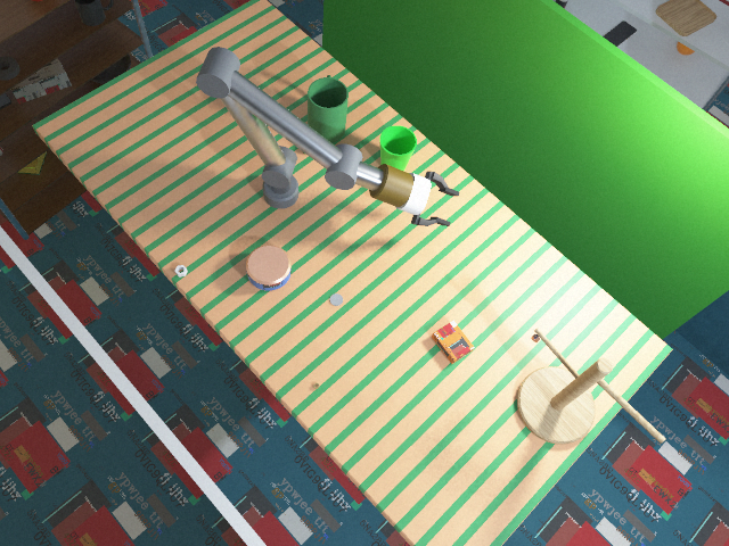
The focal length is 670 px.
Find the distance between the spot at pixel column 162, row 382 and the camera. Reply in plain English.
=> Relative to the camera, the spot at pixel column 162, row 382 sits at a depth of 2.13 m.
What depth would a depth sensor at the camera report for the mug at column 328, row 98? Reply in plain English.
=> Measured from the camera, the mug at column 328, row 98 is 1.44 m away.
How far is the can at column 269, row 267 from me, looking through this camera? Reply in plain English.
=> The range from the camera to the can at column 269, row 267 is 1.26 m.
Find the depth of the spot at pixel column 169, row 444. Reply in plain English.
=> From the look of it, the spot at pixel column 169, row 444 is 1.04 m from the camera.
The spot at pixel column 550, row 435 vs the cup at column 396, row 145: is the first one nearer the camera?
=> yep
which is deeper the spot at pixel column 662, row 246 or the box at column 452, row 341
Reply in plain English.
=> Ranking the spot at pixel column 662, row 246 and the box at column 452, row 341 by depth, the farther comes out as the spot at pixel column 662, row 246.
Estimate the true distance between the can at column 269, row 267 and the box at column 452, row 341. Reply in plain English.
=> The 3D distance between the can at column 269, row 267 and the box at column 452, row 341 comes to 0.37 m.
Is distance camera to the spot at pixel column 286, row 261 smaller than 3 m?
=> yep
